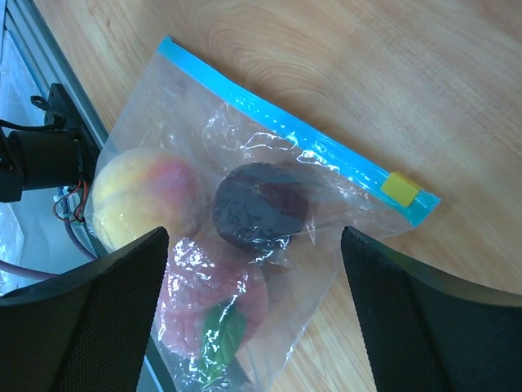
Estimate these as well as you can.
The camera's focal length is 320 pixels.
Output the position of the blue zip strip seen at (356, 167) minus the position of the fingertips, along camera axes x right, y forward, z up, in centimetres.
5.2, 1.5, 3.4
